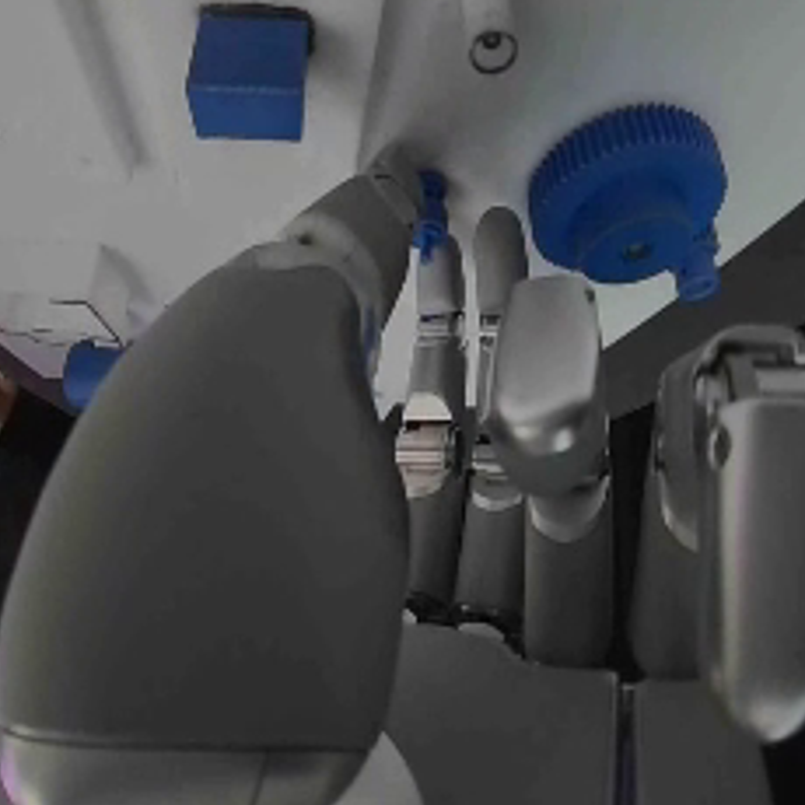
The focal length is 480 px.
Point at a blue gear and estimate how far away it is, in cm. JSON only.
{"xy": [624, 187], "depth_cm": 11.3}
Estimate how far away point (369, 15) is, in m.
0.084
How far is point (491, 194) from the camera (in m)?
0.144
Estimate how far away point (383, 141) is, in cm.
12.6
